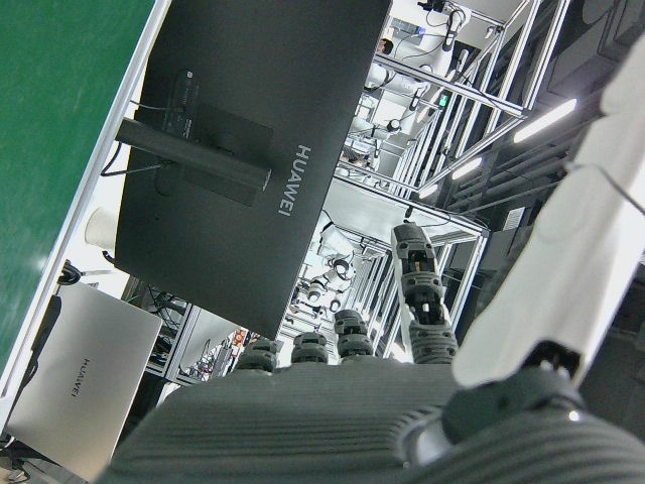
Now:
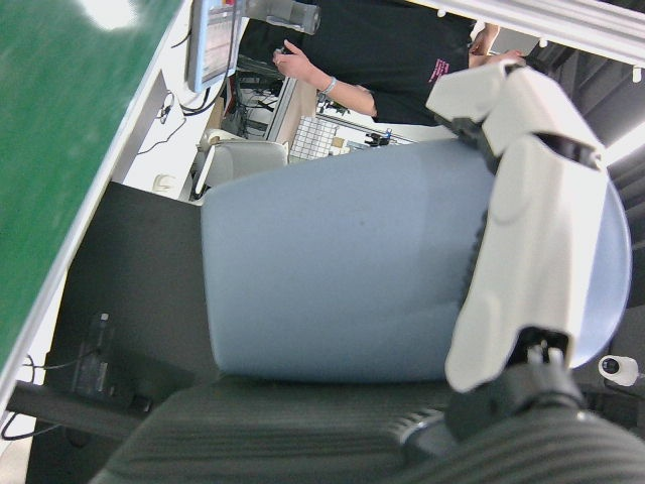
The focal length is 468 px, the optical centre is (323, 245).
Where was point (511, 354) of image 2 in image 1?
on the gripper
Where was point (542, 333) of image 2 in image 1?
on the gripper
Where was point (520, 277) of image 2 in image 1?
moved
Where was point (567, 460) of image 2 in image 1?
on the gripper
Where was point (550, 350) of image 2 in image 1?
on the gripper
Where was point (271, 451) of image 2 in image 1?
on the gripper
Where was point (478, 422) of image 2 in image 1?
on the gripper
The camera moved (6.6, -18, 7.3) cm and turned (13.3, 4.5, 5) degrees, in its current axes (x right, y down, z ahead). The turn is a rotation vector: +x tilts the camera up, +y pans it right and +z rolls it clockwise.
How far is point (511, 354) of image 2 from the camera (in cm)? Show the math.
Match in image 1: it moves with the camera, so can't triangulate
Estimated depth: about 8.9 cm
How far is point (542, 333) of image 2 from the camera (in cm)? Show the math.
Match in image 1: it moves with the camera, so can't triangulate
Estimated depth: about 8.8 cm
